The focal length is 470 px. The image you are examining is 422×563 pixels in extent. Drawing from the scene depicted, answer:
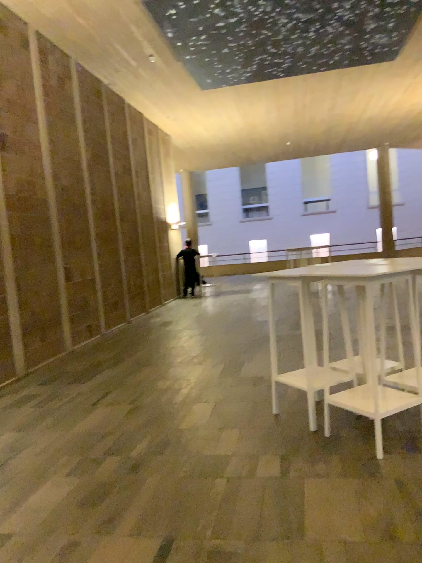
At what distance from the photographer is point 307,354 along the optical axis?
3.86 metres

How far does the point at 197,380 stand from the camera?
4.97 metres

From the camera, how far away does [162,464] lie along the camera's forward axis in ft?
10.3

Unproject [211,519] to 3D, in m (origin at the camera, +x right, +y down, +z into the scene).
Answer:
(0.01, 1.28, 2.46)

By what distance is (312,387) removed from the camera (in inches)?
138

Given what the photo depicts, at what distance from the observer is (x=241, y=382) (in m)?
4.76

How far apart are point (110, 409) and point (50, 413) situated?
1.85ft

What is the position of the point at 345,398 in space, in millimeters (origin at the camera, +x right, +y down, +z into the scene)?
(957, 869, 3309)

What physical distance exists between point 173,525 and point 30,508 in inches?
36.0

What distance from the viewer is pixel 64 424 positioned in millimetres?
4059

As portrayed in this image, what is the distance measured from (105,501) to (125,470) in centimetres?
36

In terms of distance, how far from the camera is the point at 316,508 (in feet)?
8.07

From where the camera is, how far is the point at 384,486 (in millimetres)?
2623

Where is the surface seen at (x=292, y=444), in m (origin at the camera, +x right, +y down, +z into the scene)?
(0.58, 1.19, 3.28)

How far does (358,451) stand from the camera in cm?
309
